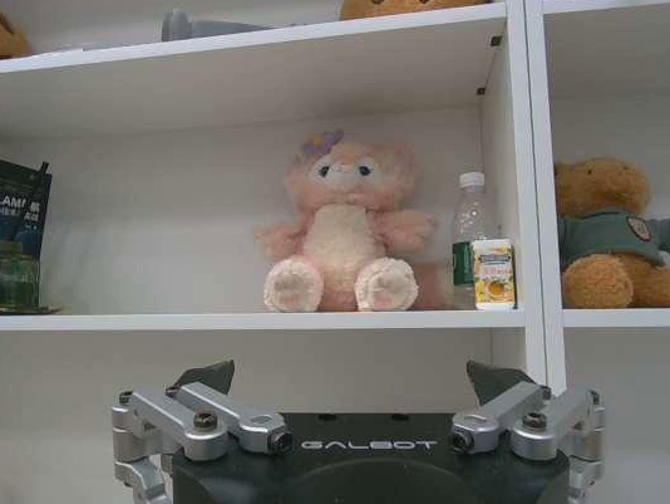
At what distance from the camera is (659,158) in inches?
29.00

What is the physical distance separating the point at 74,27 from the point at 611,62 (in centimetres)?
91.2

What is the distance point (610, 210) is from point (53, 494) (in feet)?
3.212

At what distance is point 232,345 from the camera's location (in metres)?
0.807

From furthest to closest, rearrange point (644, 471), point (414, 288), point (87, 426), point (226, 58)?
point (87, 426) > point (644, 471) > point (226, 58) > point (414, 288)

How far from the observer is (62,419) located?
837 mm

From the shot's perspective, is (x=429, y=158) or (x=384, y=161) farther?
(x=429, y=158)

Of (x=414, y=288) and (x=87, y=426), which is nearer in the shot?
(x=414, y=288)

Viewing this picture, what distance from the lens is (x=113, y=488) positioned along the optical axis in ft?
2.644

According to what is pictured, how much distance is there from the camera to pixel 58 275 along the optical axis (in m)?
0.869

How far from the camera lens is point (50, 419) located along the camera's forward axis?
0.840 metres

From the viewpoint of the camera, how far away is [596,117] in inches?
29.78

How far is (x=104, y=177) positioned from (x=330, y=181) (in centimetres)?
45.2

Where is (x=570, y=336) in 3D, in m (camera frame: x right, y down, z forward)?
(0.349, 0.125, 0.729)

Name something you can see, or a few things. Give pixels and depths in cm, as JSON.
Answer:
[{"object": "pink plush bear", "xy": [343, 226], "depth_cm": 66.3}]

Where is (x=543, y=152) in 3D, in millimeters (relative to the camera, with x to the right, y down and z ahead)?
(225, -107, 533)

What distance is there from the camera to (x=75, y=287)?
86.1cm

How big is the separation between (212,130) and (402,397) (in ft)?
1.794
